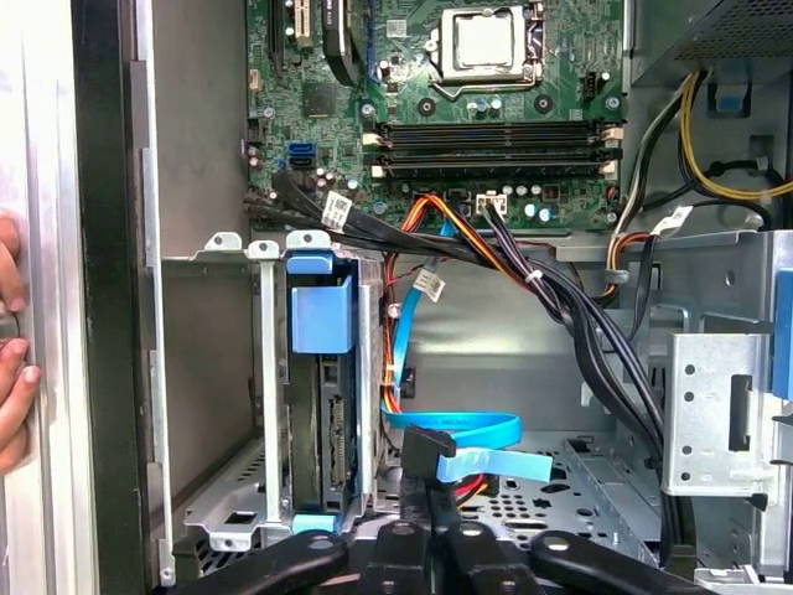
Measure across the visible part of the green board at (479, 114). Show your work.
Real size ≈ 24.3 cm
Edges: (249, 114), (621, 114)
Size in the image = 621 - 249 = 372 px
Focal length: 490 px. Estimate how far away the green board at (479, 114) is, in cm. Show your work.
Depth = focal length × real size / size in the image = 490 × 24.3 / 372 = 32.0 cm
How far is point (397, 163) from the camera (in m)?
0.311
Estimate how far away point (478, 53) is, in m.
0.311
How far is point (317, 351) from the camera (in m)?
0.194
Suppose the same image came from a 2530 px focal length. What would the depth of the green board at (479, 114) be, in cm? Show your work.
Depth = focal length × real size / size in the image = 2530 × 24.3 / 372 = 165.3 cm
